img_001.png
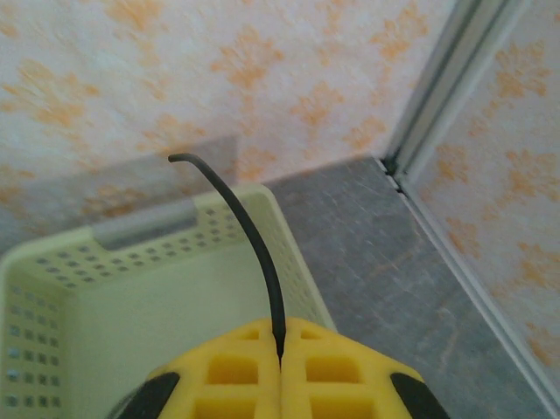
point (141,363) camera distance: 29cm
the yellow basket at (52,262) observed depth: 26cm
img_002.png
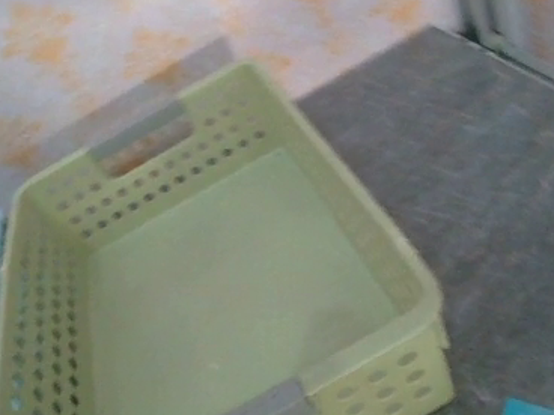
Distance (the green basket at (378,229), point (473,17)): 35cm
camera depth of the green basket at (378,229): 27cm
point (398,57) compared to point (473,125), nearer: Point (473,125)
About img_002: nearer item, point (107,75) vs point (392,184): Point (392,184)
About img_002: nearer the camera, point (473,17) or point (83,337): Point (83,337)
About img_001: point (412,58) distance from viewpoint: 34cm
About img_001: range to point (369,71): 33cm
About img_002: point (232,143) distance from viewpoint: 47cm
